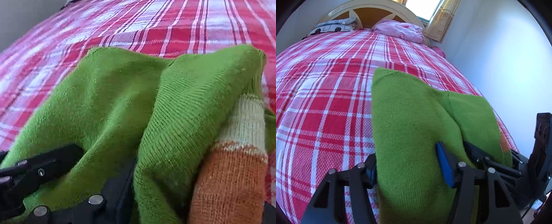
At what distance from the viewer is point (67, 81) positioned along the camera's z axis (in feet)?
0.571

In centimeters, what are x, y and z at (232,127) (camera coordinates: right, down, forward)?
(4.3, 0.7, 8.0)

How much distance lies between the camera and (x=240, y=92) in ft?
0.303

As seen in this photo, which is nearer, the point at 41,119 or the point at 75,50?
the point at 41,119

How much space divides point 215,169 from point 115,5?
2.368 feet

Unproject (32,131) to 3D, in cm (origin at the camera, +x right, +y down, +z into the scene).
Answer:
(-8.8, 1.6, 14.3)

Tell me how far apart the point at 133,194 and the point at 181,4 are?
1.653 feet

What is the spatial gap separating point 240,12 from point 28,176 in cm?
44.1

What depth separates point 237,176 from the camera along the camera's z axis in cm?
6.4

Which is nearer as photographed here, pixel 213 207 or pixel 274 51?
pixel 213 207

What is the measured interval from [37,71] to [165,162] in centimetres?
37.6

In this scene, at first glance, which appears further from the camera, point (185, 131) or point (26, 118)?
point (26, 118)

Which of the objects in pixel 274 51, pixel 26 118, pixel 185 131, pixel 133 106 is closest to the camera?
pixel 185 131

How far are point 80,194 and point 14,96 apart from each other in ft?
0.982

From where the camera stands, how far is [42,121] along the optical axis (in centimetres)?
14.6

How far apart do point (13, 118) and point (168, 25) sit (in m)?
0.314

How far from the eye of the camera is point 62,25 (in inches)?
26.15

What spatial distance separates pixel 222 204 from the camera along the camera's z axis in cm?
5.9

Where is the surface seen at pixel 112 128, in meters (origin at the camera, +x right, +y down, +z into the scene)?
(-0.017, 0.011, 0.127)

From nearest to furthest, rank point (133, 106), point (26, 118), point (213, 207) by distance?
point (213, 207) → point (133, 106) → point (26, 118)

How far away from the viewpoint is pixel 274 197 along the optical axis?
0.311ft

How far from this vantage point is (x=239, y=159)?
0.068 m

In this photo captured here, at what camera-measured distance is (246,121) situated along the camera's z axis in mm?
81
